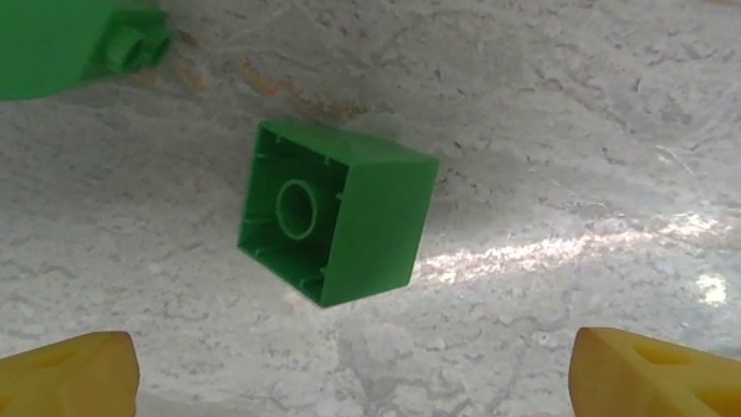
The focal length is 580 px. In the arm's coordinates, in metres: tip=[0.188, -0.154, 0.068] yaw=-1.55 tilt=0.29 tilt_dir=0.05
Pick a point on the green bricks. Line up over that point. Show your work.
Green bricks: at (336, 210)
Spot straight below the gripper: (352, 298)
Error right in the picture ≈ -0.004 m
Error up in the picture ≈ 0.017 m
Picture right, in the arm's axes = (cos(yaw), sin(yaw)) = (cos(-1.55), sin(-1.55)) = (0.021, -1.000)
Picture up, in the arm's axes = (-sin(yaw), cos(yaw)) = (1.000, 0.021)
Move = error right × picture right + error up × picture up = -0.004 × (0.021, -1.000) + 0.017 × (1.000, 0.021) = (0.017, 0.004) m
Goal = tip + move = (0.188, -0.154) + (0.017, 0.004) = (0.205, -0.150) m
Length of the move = √(0.017² + 0.004²) = 0.017 m
Lined up to begin with (within 0.02 m)? 0.017 < 0.02, so yes
